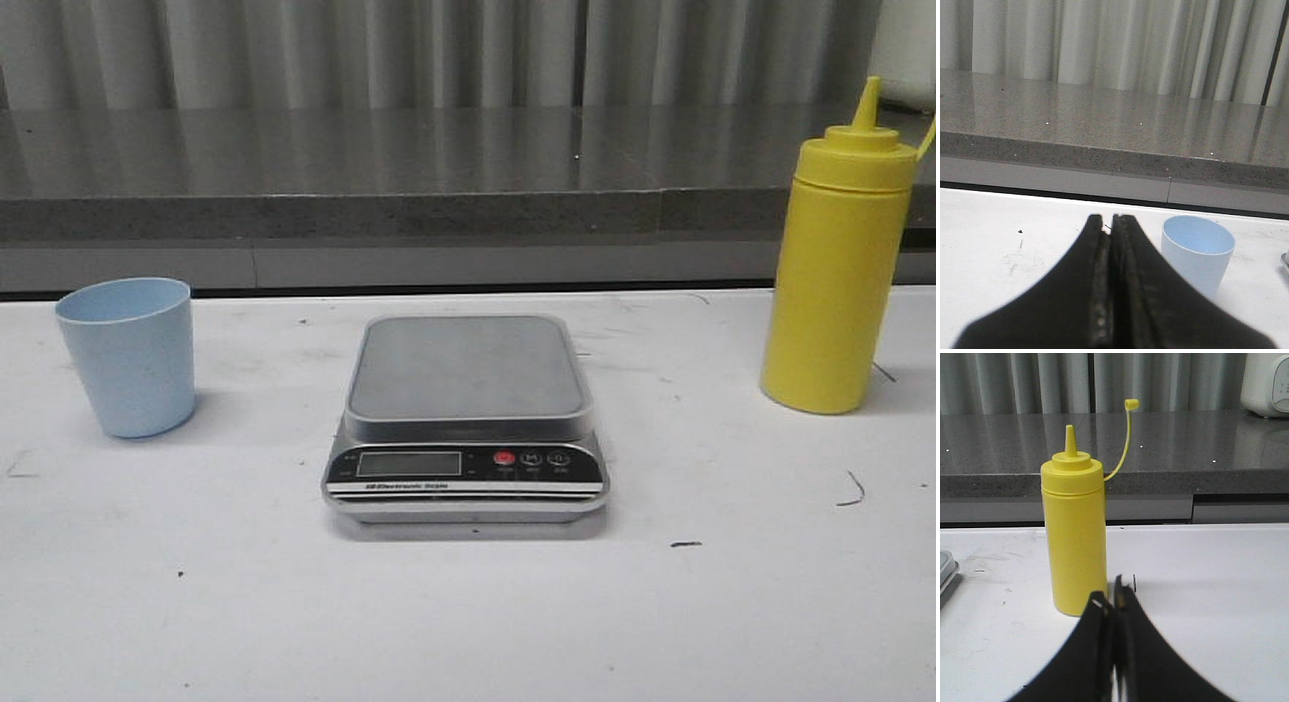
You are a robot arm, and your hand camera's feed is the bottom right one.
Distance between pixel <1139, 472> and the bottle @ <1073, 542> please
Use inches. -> Around 9.8 inches.
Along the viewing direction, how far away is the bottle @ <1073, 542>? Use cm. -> Around 35.1 centimeters.
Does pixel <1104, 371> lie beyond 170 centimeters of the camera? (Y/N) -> N.
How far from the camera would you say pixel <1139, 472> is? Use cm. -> Around 56.3 centimeters.
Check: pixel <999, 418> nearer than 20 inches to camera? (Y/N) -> N.
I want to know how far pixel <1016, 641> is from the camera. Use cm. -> Around 36.5 centimeters.
